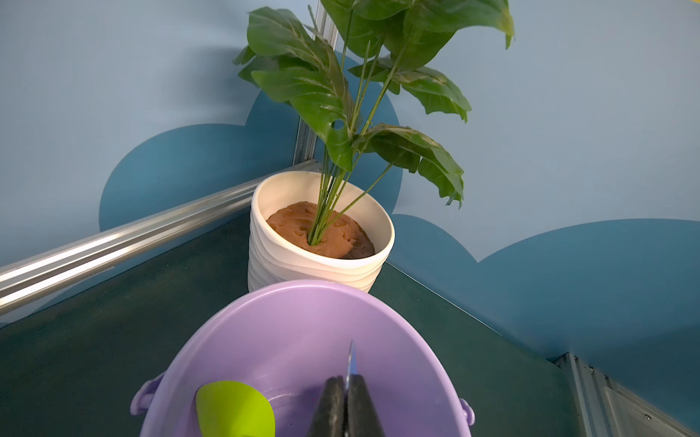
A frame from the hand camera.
Please report the distance between the lens and the point at (179, 380). Reply in plain English.

The depth is 14.8 centimetres.

So how far away from us is the point at (218, 206) in this picture? Reply in plain English.

About 43.0 centimetres from the camera.

What's the distance from my viewpoint to the point at (608, 237)? Reply in plain English.

Maybe 43.8 centimetres.

what is distance of the point at (614, 203) to the camera
Reply in plain English.

The depth is 42.0 centimetres.

Give me the range from the camera to the point at (222, 268). Reply in plain English.

Depth: 42.0 centimetres.

From where this photo was taken, how far away is the point at (553, 80)? Reply in plain English.

40.6 centimetres or so.

i need the depth for the point at (406, 223)
Reply in plain English.

60.1 centimetres or so.

